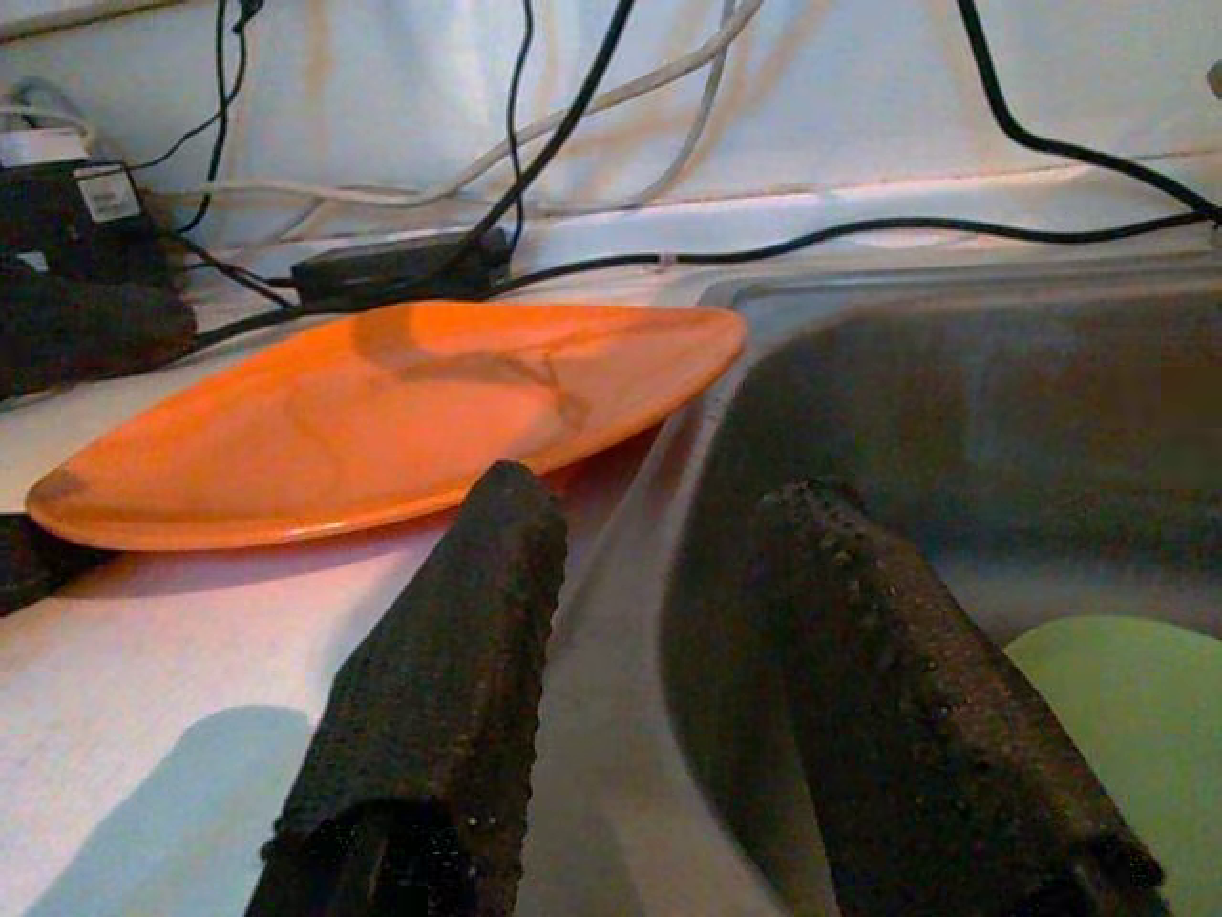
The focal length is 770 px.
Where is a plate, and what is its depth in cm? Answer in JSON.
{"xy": [367, 421], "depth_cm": 29.4}
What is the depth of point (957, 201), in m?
0.43
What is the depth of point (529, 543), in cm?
8.3
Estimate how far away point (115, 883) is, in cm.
12.3
